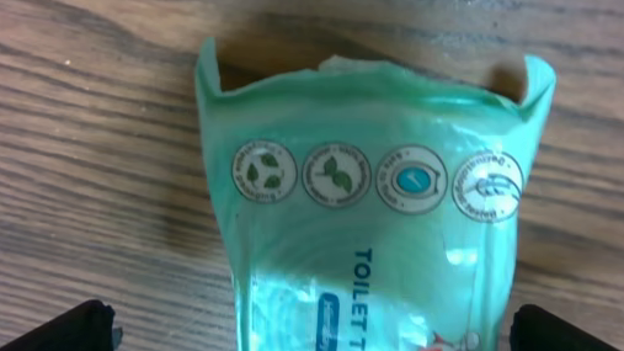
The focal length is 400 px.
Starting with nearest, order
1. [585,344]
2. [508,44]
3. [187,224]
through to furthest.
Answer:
[585,344]
[508,44]
[187,224]

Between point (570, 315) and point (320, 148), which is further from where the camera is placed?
point (570, 315)

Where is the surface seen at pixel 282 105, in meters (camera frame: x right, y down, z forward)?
(-0.006, -0.015, 0.086)

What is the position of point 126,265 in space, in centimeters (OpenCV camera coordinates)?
(-5.6, 2.7, 12.1)

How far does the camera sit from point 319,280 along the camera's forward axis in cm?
8.7

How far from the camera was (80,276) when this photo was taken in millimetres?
124

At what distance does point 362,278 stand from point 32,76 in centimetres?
10.3

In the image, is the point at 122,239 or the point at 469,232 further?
the point at 122,239

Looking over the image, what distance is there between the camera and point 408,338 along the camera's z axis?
8.7 centimetres

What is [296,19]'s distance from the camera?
0.320 ft

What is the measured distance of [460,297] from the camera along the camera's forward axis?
0.09m

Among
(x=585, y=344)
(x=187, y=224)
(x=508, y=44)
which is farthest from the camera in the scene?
(x=187, y=224)

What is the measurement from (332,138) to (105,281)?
8.8cm

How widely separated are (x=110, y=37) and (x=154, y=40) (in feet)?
0.04

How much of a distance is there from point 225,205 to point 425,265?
0.151 feet

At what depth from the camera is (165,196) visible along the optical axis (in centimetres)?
11.4

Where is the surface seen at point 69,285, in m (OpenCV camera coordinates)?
(-0.076, 0.034, 0.126)

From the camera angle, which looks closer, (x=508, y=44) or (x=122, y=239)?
(x=508, y=44)

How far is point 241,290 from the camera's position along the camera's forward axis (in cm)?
9.2

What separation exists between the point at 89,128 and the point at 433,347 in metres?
0.10

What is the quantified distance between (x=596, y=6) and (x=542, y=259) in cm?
6.3

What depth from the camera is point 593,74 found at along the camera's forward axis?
0.302 feet

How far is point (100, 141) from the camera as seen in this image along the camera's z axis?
112mm
